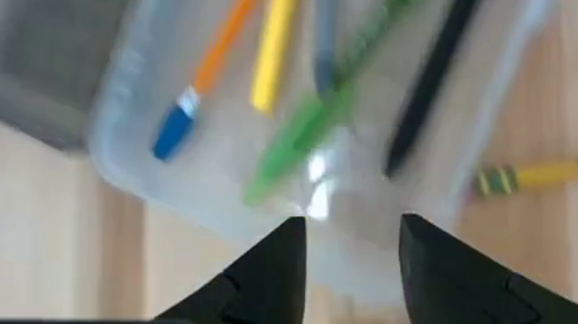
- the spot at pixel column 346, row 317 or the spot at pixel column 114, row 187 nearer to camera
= spot at pixel column 346, row 317
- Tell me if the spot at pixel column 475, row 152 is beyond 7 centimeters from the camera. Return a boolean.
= true
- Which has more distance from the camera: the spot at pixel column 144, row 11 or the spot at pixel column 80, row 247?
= spot at pixel column 80, row 247
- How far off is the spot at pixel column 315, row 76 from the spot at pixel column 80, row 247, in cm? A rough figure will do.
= 15
